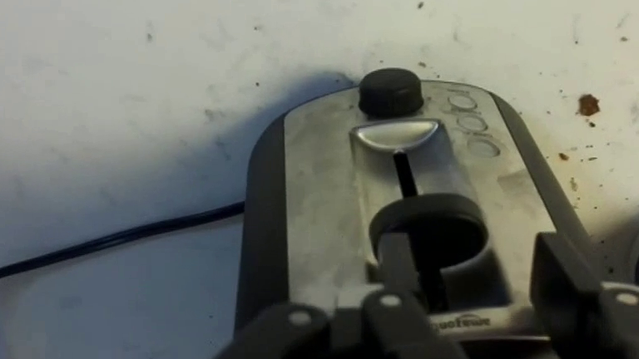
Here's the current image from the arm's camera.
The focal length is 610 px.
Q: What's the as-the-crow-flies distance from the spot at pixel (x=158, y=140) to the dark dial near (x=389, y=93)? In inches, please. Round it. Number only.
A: 5
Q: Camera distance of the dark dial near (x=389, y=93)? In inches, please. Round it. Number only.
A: 10
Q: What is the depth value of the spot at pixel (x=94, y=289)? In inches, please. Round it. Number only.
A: 15
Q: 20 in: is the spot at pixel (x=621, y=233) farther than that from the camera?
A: No.
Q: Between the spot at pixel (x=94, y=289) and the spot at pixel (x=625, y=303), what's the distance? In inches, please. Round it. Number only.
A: 13
